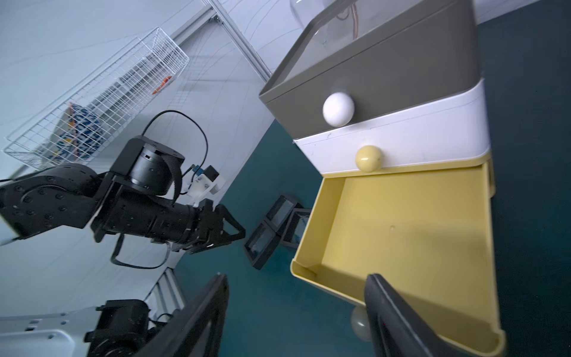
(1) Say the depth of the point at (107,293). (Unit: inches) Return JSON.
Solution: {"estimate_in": 22.0}
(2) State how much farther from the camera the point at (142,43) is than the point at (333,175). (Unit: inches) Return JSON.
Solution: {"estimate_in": 10.4}
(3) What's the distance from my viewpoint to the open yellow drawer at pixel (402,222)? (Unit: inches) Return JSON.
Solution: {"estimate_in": 10.1}
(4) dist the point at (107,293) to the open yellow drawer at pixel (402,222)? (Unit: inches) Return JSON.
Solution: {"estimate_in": 30.0}
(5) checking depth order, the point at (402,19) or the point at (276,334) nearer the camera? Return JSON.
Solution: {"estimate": "point at (402,19)"}
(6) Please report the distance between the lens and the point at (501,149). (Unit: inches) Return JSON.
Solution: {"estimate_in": 9.8}
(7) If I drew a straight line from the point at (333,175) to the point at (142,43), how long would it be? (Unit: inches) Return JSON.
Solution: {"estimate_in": 25.0}
